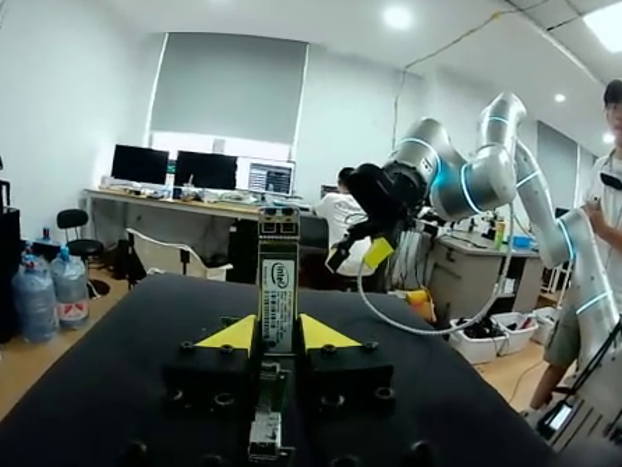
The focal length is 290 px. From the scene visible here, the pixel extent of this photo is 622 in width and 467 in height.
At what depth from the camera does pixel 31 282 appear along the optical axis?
96.5cm

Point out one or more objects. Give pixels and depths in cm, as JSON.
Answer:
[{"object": "slim metal optical module", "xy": [278, 282], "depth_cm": 11.4}]

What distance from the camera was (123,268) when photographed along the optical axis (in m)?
2.207

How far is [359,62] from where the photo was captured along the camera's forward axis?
2858 mm

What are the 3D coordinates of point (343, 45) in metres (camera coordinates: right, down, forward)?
(0.407, -1.999, 2.679)

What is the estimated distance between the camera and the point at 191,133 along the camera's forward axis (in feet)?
9.156

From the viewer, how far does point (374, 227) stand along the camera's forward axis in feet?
1.556

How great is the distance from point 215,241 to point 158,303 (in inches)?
98.17

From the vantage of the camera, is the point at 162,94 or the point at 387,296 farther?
the point at 162,94

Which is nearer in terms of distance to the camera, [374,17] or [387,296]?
[387,296]

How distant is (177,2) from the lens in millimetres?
1832

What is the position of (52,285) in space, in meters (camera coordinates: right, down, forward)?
(-1.356, 0.321, 1.098)

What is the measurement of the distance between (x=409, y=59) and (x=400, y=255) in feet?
7.043

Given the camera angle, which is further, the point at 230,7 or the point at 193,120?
the point at 193,120

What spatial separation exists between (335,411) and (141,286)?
0.671 m

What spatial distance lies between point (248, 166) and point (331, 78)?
1321 mm

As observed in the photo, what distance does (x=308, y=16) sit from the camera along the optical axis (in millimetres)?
2140

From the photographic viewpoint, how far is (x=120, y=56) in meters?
2.126
